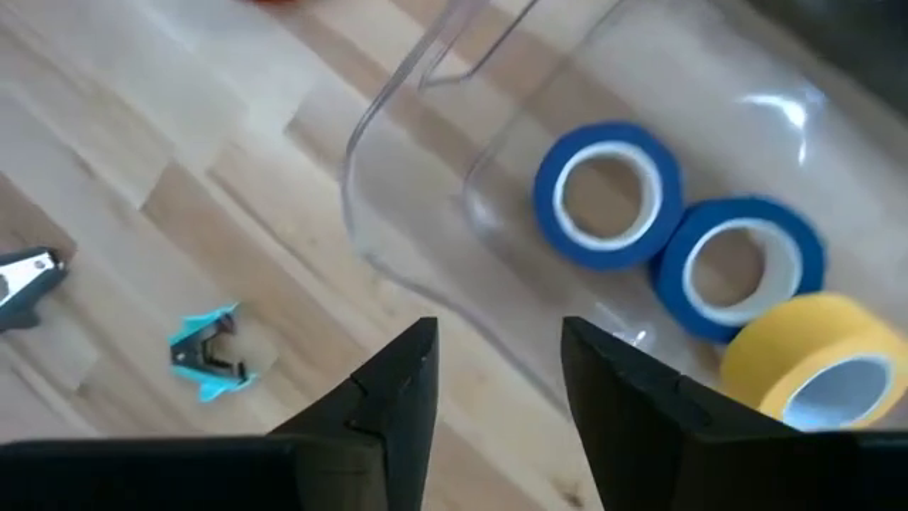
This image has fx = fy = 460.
**Find the left/right offset of the yellow roll seen at (x=820, y=365) relative to the tips of the gripper. (Unit: mm) Answer in JSON. Positive means left.**
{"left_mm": -117}

**Robot self-check: advance 30 millimeters in gripper direction; still short of the yellow roll seen at (x=820, y=365)? Answer in JSON.**
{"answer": true}

**Robot, how far up or down in your own frame do you need to shift to line up with the yellow roll seen at (x=820, y=365)? (Unit: mm) Answer in JSON. Use signs: + is down.**
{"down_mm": 38}

